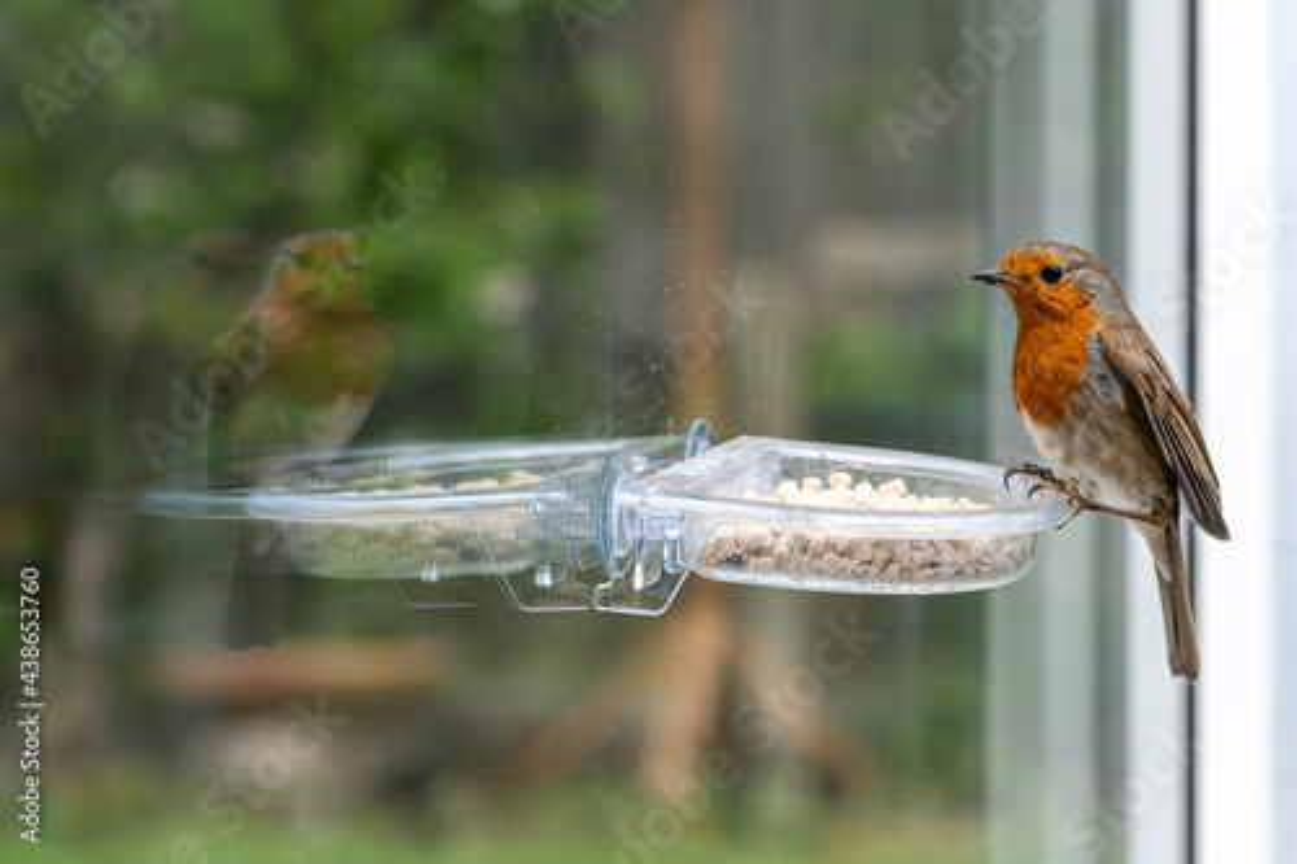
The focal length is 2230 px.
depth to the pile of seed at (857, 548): 625 mm.
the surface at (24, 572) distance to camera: 769 mm.
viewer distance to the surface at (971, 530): 615 mm.
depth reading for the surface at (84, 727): 798 mm.
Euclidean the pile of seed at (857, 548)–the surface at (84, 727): 321 mm.
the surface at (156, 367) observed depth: 762 mm.
